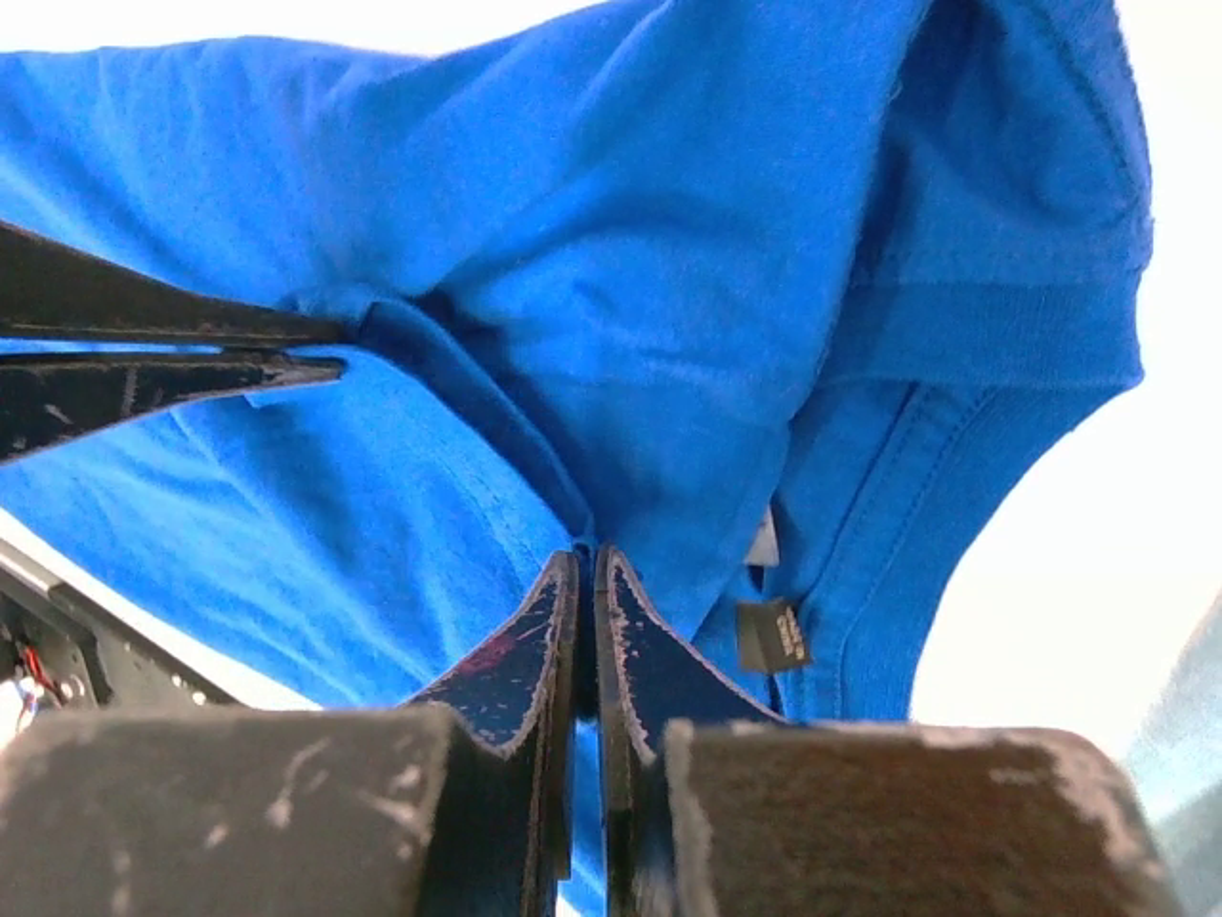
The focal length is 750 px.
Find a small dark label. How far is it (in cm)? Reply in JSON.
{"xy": [770, 639], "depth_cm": 15.2}
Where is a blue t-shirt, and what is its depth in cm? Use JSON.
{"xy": [673, 268], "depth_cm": 12.7}
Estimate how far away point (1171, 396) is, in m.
0.12
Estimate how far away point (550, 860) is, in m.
0.06
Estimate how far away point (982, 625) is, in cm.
14.6
